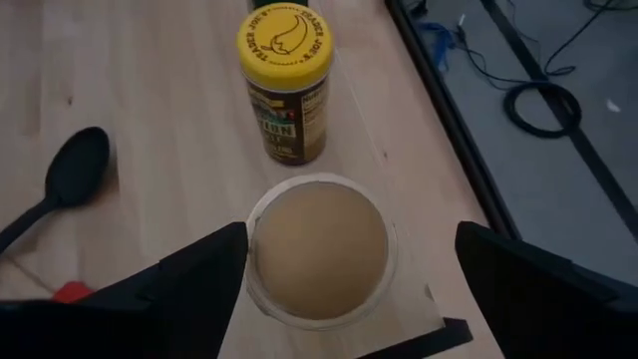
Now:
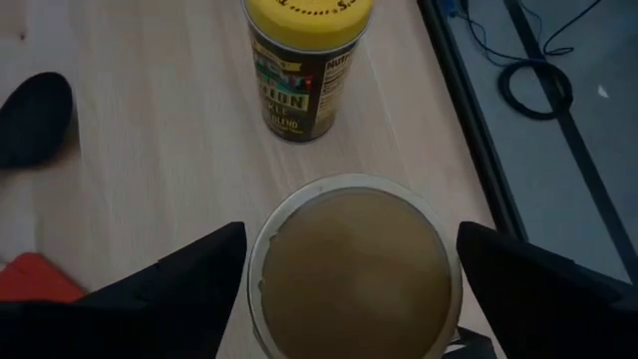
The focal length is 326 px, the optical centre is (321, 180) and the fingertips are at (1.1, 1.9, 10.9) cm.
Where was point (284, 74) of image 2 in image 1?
[273, 110]
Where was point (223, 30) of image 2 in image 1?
[229, 80]
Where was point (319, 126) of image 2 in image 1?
[310, 150]
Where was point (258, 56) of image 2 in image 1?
[253, 98]
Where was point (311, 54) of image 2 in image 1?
[289, 93]
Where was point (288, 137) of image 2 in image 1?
[286, 162]
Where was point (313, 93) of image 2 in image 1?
[297, 122]
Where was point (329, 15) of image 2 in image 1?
[298, 64]
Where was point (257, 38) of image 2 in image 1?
[251, 85]
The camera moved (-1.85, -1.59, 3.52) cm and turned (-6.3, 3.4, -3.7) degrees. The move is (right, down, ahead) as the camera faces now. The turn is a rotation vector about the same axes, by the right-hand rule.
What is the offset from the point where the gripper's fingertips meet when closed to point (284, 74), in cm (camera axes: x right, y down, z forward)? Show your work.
Same point in image 1: (273, 110)
Lens distortion: small
Without the rotation = (273, 110) rotated by (6.3, -3.4, 3.7) degrees = (257, 67)
Disparity in x = 257 - 284 = -27 px
Pixels from centre = 257 - 321 = -64 px
Depth = (focal length * move right - pixels from centre * move ahead) / disparity = (326 * (-1.85) - (-64) * 3.52) / (-27) = (-603.1 - (-225.28)) / (-27) = -377.82 / (-27) = 14.0 cm
Right of the camera = (x - centre x) * depth / focal length = (284 - 321) * 14.0 / 326 = -1.6 cm
Down from the camera = (y - centre y) * depth / focal length = (74 - 180) * 14.0 / 326 = -4.6 cm
Offset = (right, down, depth) - fingertips = (-1.6, -4.6, 14.0) - (1.1, 1.9, 10.9) = (-2.7, -6.5, 3.1) cm
Between the fingers? no
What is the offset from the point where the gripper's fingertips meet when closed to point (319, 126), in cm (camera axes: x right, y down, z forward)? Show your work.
Same point in image 1: (310, 150)
Lens distortion: small
Without the rotation = (310, 150) rotated by (6.3, -3.4, 3.7) degrees = (293, 112)
Disparity in x = 293 - 319 = -26 px
Pixels from centre = 293 - 321 = -28 px
Depth = (focal length * move right - pixels from centre * move ahead) / disparity = (326 * (-1.85) - (-28) * 3.52) / (-26) = (-603.1 - (-98.56)) / (-26) = -504.54 / (-26) = 19.4 cm
Right of the camera = (x - centre x) * depth / focal length = (319 - 321) * 19.4 / 326 = -0.1 cm
Down from the camera = (y - centre y) * depth / focal length = (126 - 180) * 19.4 / 326 = -3.2 cm
Offset = (right, down, depth) - fingertips = (-0.1, -3.2, 19.4) - (1.1, 1.9, 10.9) = (-1.2, -5.1, 8.5) cm
Between the fingers? no
